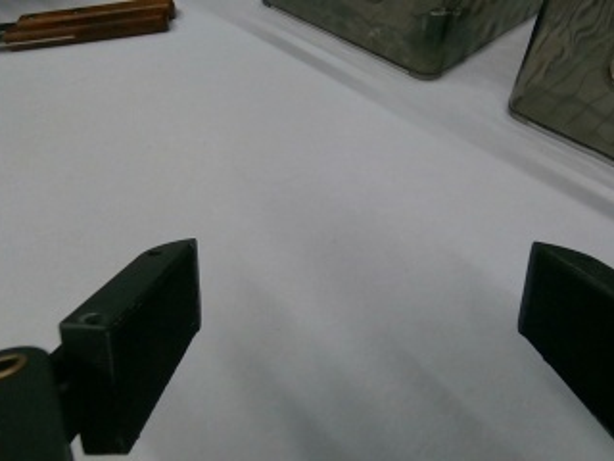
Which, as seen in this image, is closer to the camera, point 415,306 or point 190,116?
point 415,306

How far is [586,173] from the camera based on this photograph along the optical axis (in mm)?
171

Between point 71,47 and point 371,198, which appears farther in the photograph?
point 71,47

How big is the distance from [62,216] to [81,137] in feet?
0.173

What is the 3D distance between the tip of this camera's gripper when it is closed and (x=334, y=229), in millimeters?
47

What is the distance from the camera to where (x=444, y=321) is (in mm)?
132

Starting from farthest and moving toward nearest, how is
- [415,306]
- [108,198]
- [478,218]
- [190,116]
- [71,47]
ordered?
[71,47], [190,116], [108,198], [478,218], [415,306]

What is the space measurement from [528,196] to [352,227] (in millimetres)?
72

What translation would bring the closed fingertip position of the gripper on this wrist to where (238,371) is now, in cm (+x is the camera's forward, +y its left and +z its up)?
(1.4, 3.2, -3.6)

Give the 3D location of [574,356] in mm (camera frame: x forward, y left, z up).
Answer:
(78, -51, -24)

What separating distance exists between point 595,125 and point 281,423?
17.2 centimetres

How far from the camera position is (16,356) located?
0.200 ft

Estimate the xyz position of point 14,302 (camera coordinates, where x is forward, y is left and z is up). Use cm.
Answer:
(14.8, 10.2, -2.5)

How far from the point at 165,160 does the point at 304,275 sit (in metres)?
0.090

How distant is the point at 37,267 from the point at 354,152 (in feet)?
0.438

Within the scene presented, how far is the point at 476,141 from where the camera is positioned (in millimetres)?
185

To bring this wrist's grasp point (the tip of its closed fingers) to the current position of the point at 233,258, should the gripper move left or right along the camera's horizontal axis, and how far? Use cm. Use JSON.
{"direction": "left", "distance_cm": 3.9}

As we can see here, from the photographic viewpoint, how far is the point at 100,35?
26.6cm

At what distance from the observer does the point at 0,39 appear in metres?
0.263

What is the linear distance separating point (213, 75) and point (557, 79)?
0.560 feet

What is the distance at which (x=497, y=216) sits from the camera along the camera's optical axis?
0.515 feet

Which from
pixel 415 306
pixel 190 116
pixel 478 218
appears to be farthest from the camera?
pixel 190 116

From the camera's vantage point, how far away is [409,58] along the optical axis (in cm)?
21.8

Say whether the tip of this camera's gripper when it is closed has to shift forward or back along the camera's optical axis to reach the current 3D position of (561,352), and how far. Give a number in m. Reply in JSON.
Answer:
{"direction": "back", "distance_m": 0.031}

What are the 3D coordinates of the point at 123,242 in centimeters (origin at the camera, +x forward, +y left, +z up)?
(16.1, 7.0, -0.5)

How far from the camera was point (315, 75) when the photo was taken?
0.741 feet
